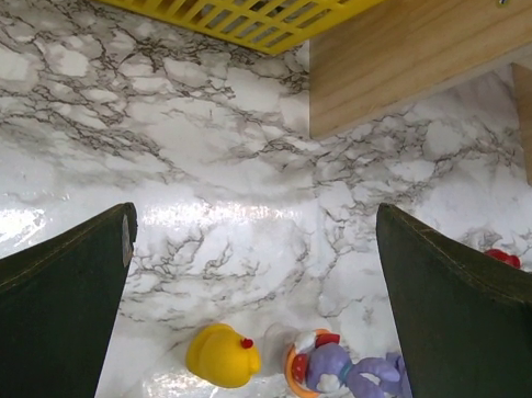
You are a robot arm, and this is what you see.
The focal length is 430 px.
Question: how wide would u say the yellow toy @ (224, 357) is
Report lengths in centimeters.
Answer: About 3.6 cm.

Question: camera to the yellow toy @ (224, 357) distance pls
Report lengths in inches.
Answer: About 11.3 in.

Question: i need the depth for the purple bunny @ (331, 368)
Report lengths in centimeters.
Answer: About 30.0 cm.

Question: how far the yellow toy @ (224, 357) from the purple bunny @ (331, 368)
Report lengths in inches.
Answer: About 3.0 in.

